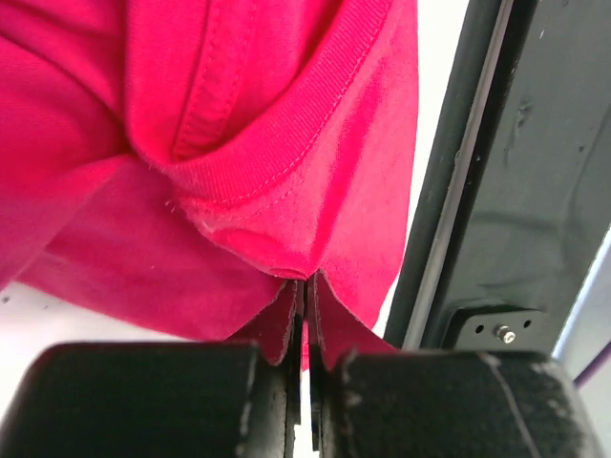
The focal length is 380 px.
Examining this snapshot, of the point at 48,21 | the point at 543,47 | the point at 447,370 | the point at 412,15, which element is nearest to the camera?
the point at 447,370

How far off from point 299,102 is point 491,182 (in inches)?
4.95

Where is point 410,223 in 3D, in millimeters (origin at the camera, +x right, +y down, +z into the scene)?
(50, -4, 187)

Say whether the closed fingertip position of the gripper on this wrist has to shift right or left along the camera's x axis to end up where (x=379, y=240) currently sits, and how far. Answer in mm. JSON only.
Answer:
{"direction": "right", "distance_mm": 32}

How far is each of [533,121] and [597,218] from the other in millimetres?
91

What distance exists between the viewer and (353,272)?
0.17 m

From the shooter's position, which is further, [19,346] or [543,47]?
[543,47]

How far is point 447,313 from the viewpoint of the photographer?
22.1cm

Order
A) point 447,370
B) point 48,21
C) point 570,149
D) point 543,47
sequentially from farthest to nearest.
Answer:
point 570,149
point 543,47
point 48,21
point 447,370

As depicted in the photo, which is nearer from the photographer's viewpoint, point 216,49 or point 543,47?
point 216,49

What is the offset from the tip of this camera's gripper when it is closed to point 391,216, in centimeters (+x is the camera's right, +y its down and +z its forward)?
(3.7, -2.5, 1.7)

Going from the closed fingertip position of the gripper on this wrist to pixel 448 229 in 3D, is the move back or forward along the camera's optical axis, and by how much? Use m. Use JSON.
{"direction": "forward", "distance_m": 0.052}

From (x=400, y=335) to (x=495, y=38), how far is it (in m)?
0.16

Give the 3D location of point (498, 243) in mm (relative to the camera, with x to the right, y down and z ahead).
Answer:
(106, 7, 211)

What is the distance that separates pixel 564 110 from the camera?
190 mm

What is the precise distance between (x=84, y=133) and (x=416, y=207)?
0.14 meters

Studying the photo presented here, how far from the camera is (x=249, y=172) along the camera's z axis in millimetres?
114

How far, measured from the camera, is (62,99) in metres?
0.11

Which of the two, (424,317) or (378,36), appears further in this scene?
(424,317)

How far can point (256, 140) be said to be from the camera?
11.4cm

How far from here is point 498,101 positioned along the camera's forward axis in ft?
0.59

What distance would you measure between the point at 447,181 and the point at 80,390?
0.18m

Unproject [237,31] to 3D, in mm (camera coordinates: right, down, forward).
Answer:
(-22, -59, 110)

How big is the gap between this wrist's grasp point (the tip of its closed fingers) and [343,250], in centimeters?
1.9

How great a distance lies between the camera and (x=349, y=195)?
0.14 m

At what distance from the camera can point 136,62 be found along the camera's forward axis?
0.11m

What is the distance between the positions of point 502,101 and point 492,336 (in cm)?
13.9
